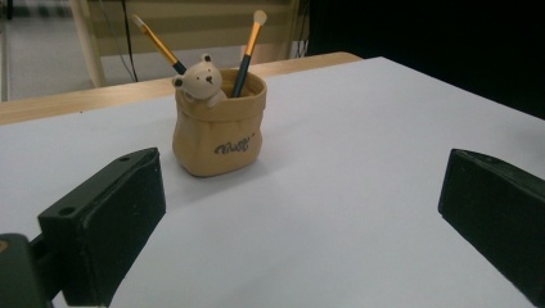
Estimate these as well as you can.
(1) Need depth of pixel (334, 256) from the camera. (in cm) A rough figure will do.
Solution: Its depth is about 21 centimetres.
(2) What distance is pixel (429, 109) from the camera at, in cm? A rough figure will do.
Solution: Roughly 44 centimetres.
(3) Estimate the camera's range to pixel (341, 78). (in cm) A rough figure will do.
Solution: Its depth is about 50 centimetres.
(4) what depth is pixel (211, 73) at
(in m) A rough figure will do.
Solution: Around 0.20 metres.
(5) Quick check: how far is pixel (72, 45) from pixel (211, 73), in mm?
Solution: Around 2825 millimetres.
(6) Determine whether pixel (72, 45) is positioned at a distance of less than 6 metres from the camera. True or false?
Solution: True
